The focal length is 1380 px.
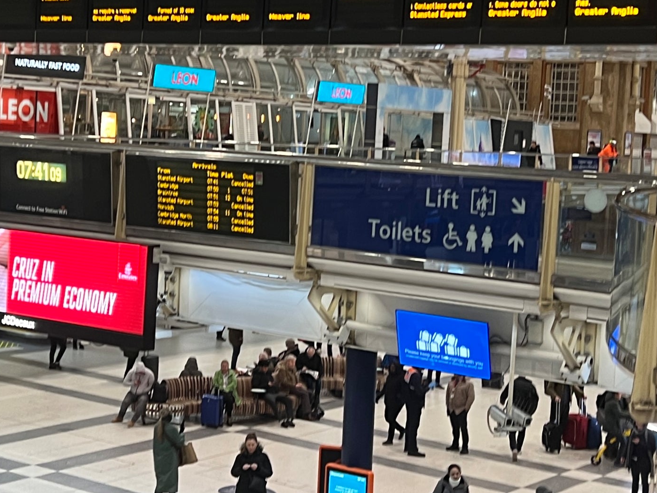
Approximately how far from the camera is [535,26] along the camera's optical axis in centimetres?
1182

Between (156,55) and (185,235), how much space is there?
740cm

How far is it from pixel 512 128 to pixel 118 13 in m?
27.4

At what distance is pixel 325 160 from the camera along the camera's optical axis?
11893 millimetres

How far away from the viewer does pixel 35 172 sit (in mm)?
13602

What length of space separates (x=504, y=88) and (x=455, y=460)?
2941 cm

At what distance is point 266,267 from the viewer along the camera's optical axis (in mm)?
12393

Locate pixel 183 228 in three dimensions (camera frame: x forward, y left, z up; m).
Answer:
(12.61, 1.32, 0.17)

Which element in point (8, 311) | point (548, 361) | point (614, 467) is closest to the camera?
point (548, 361)

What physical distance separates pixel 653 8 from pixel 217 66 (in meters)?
26.2

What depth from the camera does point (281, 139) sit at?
3984 cm

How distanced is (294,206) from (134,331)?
2.15m

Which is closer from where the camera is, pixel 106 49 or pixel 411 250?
pixel 411 250

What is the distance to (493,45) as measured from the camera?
39.5 ft

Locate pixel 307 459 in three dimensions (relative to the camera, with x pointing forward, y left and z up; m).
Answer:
(21.65, 0.33, -3.35)

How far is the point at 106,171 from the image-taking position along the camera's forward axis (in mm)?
13093

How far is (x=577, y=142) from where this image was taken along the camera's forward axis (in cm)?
5122

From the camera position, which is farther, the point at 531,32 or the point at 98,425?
the point at 98,425

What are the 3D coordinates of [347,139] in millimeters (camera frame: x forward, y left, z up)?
(40247, -511, 3065)

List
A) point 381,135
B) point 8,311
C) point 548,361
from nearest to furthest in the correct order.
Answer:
point 548,361, point 8,311, point 381,135

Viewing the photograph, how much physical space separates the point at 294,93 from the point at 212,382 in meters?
16.6

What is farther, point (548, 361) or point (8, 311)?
point (8, 311)

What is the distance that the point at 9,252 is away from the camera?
1383 centimetres
